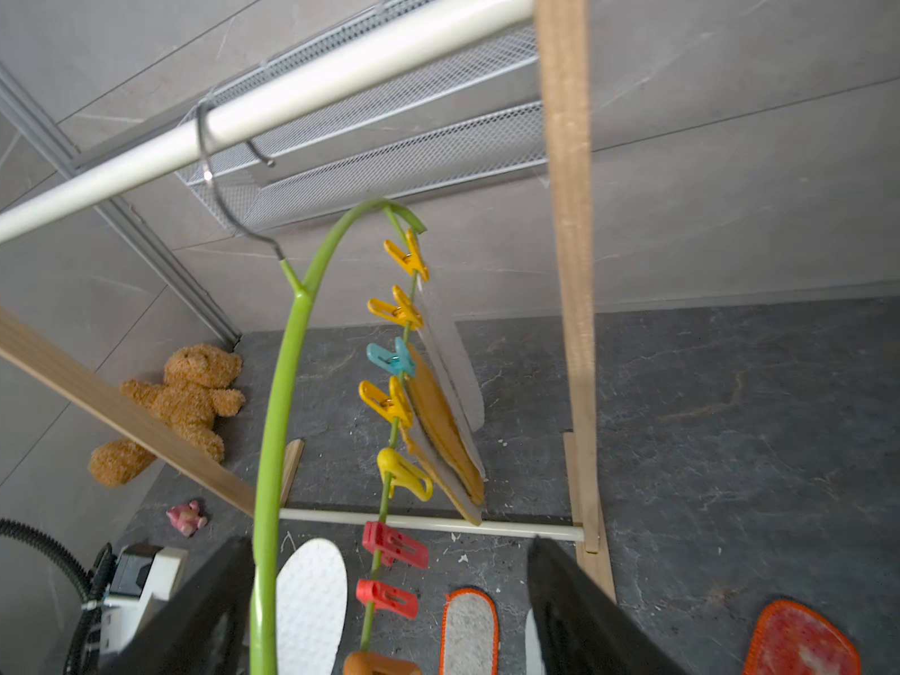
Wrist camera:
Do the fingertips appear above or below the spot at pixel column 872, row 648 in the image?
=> above
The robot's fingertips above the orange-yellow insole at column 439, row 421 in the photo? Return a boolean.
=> false
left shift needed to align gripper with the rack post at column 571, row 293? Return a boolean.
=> false
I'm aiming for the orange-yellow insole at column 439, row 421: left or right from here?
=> right
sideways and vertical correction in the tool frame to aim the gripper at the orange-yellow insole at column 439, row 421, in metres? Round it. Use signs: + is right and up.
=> (0.04, -0.12)
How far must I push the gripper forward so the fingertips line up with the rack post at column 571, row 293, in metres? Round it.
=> 0.09
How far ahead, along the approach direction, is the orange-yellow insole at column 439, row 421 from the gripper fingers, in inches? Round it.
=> 8
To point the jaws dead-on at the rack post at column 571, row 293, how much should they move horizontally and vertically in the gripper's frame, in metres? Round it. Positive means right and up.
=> (0.07, 0.03)
